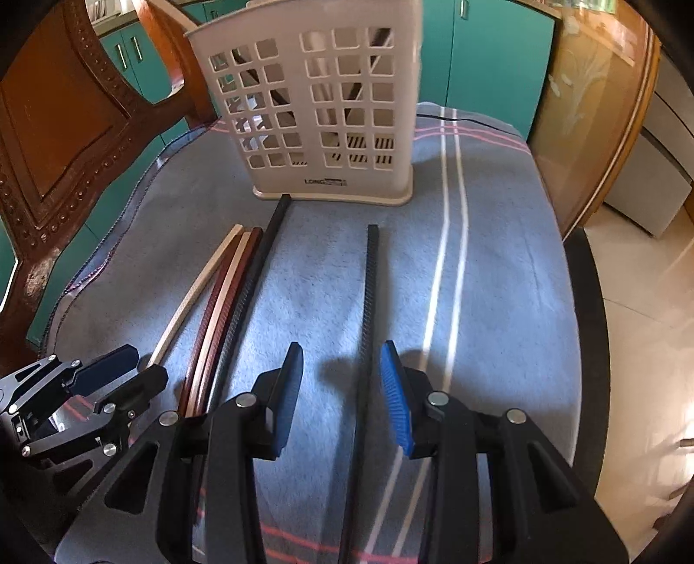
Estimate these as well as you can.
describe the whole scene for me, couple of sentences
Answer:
A black two-jaw gripper is over a table with a blue striped cloth, with a thin black stick lying in line with the gap between its jaws. More thin sticks in black, reddish-brown and pale tones lie together to the left, and a beige plastic basket stands at the back. Behind are teal cabinets, carved wooden furniture and a light floor.
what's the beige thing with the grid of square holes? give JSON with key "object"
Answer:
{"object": "plastic basket"}
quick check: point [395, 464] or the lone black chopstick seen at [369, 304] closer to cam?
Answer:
Point [395, 464] sits closer.
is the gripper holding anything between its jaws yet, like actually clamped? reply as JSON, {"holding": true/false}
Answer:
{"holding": false}
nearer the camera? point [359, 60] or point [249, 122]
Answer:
Closer: point [359, 60]
